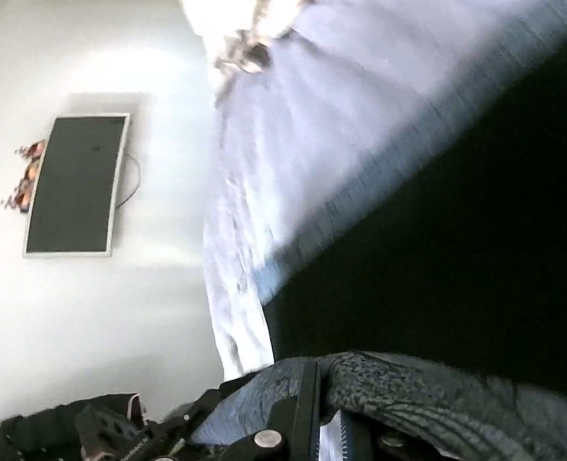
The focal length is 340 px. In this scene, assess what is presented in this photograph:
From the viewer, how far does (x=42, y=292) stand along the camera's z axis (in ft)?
3.865

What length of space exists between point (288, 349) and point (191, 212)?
124.9 cm

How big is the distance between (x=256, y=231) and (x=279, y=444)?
49.0cm

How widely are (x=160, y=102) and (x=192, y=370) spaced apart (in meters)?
1.324

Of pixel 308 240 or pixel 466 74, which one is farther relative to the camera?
pixel 308 240

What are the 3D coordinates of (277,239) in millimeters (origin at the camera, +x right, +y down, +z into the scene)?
(-8, 12, 473)

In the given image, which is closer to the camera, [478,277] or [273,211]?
[478,277]

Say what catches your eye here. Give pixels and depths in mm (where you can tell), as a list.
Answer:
- dark screen [76, 186]: 1335 mm
- patterned hem [529, 440]
- black pants [556, 241]: 139 mm

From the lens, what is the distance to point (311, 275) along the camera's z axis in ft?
1.245

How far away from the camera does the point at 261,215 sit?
0.537m

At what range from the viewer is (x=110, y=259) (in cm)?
135.1

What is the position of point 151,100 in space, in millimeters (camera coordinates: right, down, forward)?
(-700, -695, 1610)

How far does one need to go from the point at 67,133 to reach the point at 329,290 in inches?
62.83

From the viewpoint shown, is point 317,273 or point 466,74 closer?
point 466,74

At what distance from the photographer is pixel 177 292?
1447 millimetres

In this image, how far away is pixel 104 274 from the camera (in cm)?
132.3

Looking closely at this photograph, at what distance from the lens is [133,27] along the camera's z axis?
166.2 cm

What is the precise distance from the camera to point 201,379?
139.1 centimetres
